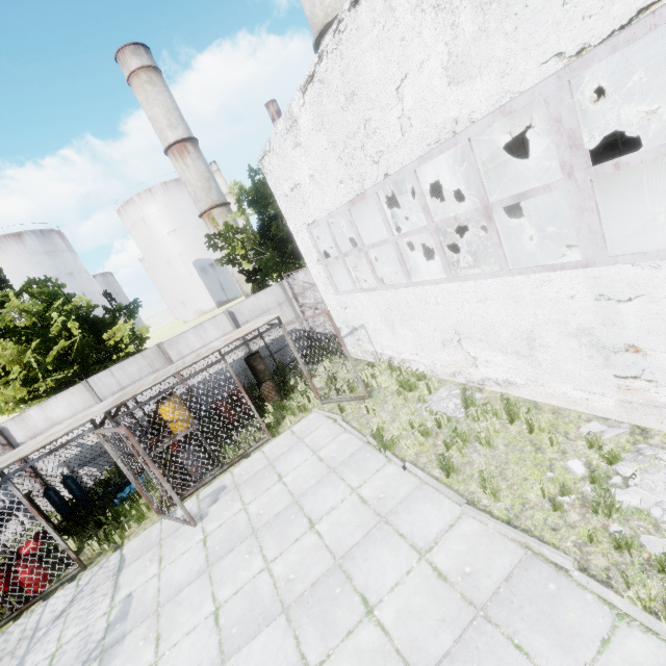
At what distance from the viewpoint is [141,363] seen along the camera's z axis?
13.4 m

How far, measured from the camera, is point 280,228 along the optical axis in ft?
55.9

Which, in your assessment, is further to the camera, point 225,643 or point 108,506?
point 108,506

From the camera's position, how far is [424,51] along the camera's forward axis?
5.05m

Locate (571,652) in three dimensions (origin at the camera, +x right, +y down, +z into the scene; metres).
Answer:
(2.38, 3.19, 3.32)

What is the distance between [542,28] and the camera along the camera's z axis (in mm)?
3830

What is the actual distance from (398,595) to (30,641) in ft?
25.8

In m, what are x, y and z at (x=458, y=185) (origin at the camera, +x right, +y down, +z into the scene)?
(5.79, -6.80, 15.38)

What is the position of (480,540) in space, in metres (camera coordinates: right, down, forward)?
(2.08, 2.93, 4.70)

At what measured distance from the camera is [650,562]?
369 centimetres

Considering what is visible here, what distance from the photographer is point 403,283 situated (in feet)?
27.6

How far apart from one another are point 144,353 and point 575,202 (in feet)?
47.0

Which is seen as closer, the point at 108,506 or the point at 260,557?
the point at 260,557

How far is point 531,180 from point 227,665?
13269 mm

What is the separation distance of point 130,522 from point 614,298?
1183 centimetres

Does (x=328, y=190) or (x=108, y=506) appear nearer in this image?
(x=328, y=190)

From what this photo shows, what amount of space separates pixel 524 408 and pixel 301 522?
4.97 meters

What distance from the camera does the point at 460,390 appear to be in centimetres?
814

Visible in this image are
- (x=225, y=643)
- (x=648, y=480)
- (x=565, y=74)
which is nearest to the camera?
(x=565, y=74)

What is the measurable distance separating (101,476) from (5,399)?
5183 mm

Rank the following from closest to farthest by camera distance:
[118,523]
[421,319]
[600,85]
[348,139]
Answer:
[348,139] → [421,319] → [118,523] → [600,85]

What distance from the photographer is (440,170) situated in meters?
13.6

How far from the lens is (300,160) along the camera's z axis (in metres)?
9.34
